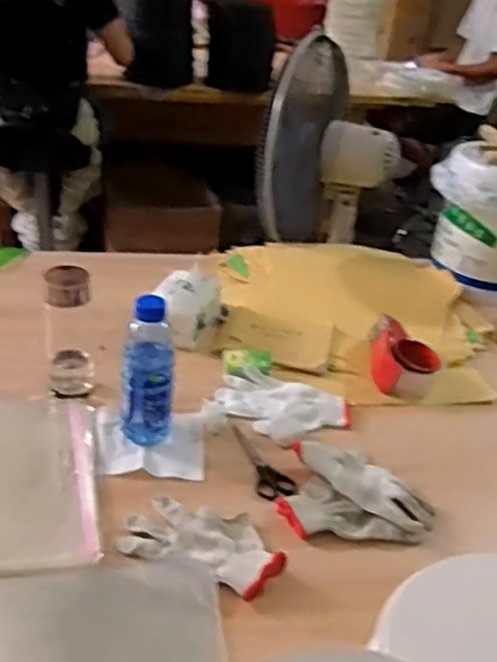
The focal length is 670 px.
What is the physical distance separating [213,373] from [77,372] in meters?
0.225

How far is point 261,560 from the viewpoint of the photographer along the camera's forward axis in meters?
0.721

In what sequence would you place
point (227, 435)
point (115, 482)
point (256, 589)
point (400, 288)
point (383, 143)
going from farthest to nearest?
point (383, 143) → point (400, 288) → point (227, 435) → point (115, 482) → point (256, 589)

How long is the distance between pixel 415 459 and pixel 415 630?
17.12 inches

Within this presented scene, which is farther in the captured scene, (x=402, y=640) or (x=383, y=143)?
(x=383, y=143)

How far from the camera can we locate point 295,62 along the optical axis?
4.523 ft

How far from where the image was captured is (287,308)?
1208mm

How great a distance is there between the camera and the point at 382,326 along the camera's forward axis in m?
1.132

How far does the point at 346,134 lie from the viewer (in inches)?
57.02

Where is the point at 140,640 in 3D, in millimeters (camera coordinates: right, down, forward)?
(-107, 308, 627)

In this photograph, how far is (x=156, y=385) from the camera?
0.845 meters

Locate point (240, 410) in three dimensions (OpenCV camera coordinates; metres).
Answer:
(-0.013, 0.119, 0.966)

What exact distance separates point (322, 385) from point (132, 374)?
33.0 centimetres

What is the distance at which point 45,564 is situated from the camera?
0.687 metres

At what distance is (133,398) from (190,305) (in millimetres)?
278

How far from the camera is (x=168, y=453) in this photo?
87.4cm

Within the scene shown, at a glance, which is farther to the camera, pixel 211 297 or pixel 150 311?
pixel 211 297

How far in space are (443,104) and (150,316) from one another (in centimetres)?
229.1

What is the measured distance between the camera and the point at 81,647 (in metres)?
0.611

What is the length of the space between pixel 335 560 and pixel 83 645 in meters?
0.302

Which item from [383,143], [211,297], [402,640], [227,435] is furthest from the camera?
[383,143]

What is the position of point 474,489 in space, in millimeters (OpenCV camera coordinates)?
(301, 216, 905)
